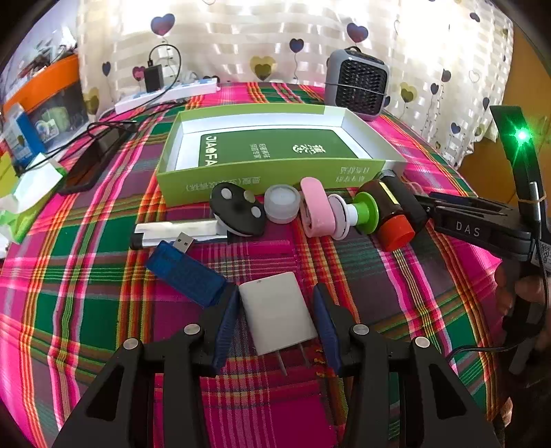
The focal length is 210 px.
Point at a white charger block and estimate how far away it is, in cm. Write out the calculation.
Position in the image: (278, 316)
Endpoints: (247, 321), (305, 303)
Size in the image = √((305 - 247)² + (321 - 303)²) = 61 px
True size ≈ 3.1 cm
Distance from the camera = focal length × true size / size in the image = 210 × 3.1 / 61 = 10.7 cm
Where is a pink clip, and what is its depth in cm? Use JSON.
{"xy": [316, 212], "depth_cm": 14.4}
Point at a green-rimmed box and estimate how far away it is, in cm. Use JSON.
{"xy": [255, 146], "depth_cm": 22.6}
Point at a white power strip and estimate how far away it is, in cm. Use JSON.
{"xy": [201, 86], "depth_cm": 36.2}
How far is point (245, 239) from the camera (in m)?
0.152
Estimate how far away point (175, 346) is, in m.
0.064
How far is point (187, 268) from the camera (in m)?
0.115
